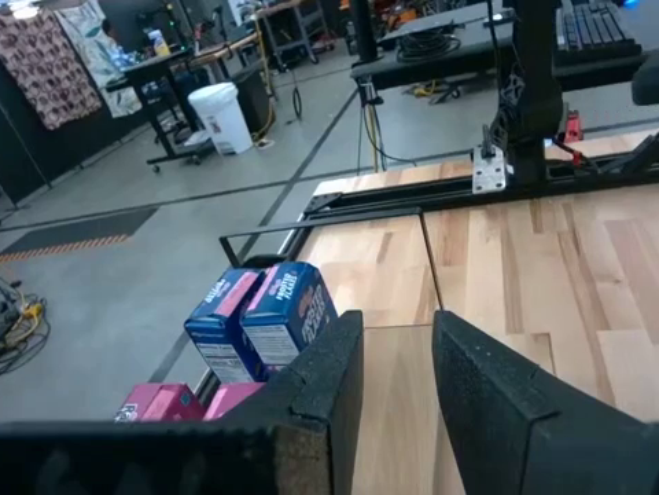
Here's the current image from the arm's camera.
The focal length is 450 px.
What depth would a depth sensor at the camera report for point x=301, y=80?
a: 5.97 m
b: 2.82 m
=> a
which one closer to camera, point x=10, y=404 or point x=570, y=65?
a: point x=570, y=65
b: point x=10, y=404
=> a
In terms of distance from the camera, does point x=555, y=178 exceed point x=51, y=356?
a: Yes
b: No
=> b
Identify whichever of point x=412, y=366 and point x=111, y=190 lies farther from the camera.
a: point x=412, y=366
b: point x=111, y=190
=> b
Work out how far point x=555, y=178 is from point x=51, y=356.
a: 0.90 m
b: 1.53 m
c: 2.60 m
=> c
